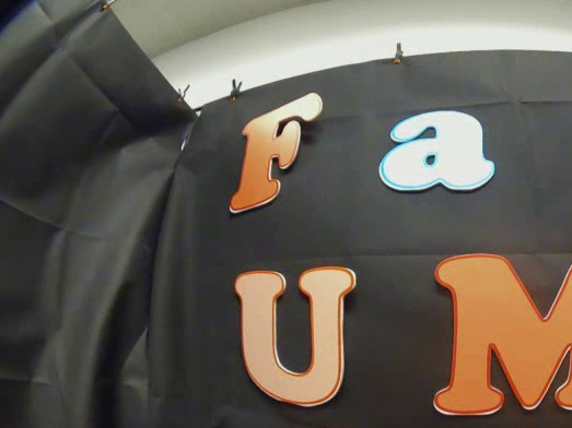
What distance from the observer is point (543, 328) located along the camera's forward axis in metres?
0.428

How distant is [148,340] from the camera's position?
2.664ft

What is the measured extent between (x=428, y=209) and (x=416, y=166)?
10.9 centimetres

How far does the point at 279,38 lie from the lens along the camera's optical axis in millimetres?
1187

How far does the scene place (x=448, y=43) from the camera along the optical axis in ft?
2.804

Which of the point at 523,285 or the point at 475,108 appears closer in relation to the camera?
the point at 523,285

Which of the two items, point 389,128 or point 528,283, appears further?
point 389,128

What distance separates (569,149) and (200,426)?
1.147 m

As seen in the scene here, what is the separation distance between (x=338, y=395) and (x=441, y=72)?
867 millimetres

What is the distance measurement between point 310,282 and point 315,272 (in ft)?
0.080

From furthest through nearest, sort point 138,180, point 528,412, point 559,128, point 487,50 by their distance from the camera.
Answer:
point 138,180
point 487,50
point 559,128
point 528,412

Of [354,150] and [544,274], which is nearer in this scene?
[544,274]

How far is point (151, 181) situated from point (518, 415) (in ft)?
3.647

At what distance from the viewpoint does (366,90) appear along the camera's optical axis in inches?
32.57

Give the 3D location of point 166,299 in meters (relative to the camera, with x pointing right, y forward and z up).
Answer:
(-0.324, 0.853, -0.225)

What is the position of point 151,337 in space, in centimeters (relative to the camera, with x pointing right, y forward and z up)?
(-37.3, 80.9, -32.2)

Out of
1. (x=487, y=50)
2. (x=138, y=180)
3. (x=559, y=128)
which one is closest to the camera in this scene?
(x=559, y=128)

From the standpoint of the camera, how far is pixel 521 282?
0.477m

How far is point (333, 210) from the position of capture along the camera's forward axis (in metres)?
0.720

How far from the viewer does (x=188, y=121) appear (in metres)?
1.156

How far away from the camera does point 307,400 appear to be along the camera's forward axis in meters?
0.609

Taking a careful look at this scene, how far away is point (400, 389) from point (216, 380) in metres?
0.468

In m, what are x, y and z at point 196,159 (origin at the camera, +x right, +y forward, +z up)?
(-0.282, 1.036, 0.188)
